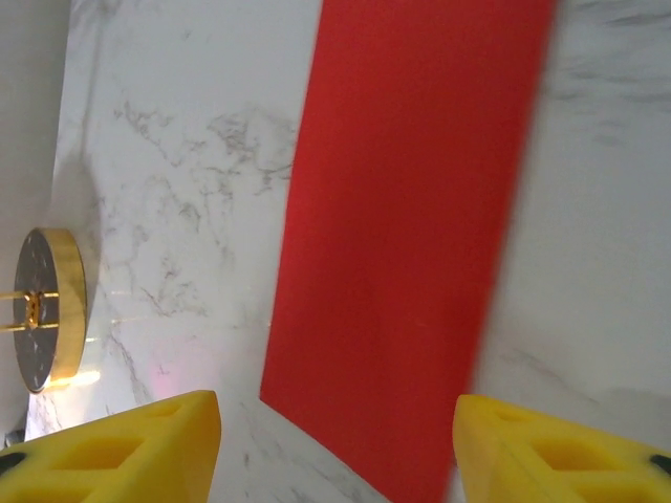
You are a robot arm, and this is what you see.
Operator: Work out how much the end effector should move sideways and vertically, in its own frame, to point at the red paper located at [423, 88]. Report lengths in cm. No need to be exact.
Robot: right 3 centimeters, up 6 centimeters
